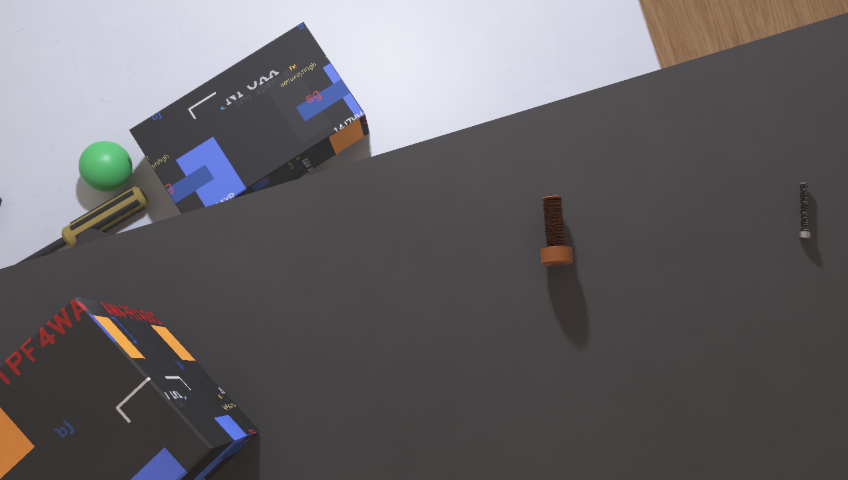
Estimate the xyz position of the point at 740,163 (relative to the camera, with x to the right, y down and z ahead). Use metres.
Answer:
(0.129, -0.031, 0.367)

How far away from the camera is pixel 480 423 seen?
353 millimetres

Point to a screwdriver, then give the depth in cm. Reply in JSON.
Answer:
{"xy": [98, 219], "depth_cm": 74.8}

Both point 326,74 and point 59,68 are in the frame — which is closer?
point 326,74

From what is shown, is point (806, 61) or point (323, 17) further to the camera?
point (323, 17)

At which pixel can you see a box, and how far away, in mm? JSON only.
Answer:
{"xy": [253, 124], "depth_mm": 718}

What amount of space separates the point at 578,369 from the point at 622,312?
29 mm

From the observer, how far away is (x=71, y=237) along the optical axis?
74.6cm

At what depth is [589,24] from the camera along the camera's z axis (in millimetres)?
792

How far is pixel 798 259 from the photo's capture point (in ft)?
1.187

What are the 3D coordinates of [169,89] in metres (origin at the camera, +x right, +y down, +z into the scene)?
(-0.222, -0.131, 0.785)

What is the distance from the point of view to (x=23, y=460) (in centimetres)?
27.4

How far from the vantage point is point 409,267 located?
1.187 feet

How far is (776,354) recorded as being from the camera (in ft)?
1.169

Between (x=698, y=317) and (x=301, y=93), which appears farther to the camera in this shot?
(x=301, y=93)

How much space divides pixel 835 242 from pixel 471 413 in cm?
16.2

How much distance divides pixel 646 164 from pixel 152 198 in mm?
517

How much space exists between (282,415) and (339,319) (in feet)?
0.143

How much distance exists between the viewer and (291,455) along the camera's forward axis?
35.1 centimetres
